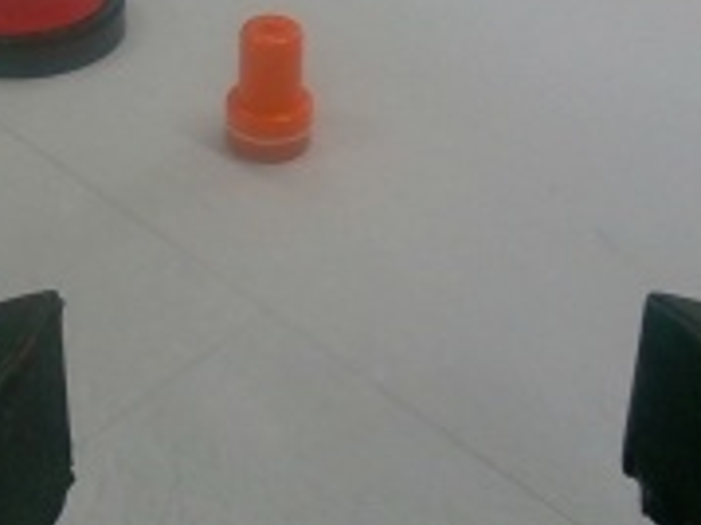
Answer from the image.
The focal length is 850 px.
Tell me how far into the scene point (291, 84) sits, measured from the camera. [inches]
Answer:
9.6 inches
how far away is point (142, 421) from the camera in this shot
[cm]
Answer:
18.0 centimetres
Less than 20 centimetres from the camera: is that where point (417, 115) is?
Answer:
No
